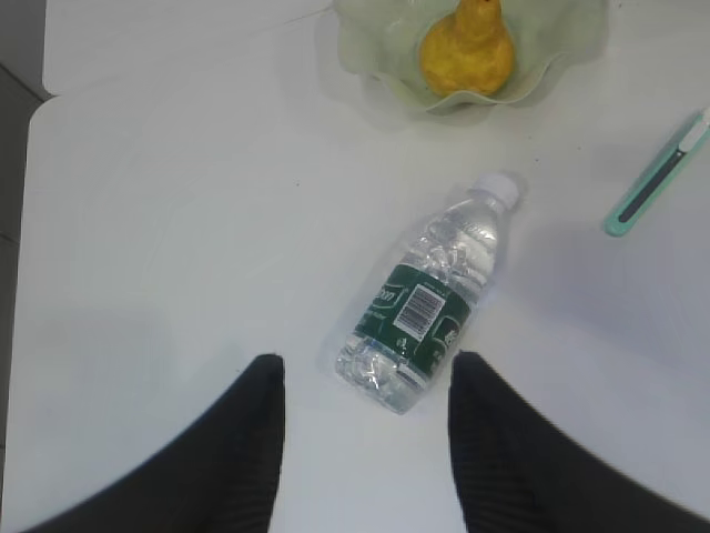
A vertical line starts at the photo's centre and slides sideways. To cross the white cap at (501, 185) before reaching a side edge, which way should it slide, left or right?

right

With y pointing up, when moving the mouse from the white cap at (501, 185) to the bottle at (415, 319), is the vertical offset positive or negative?

negative

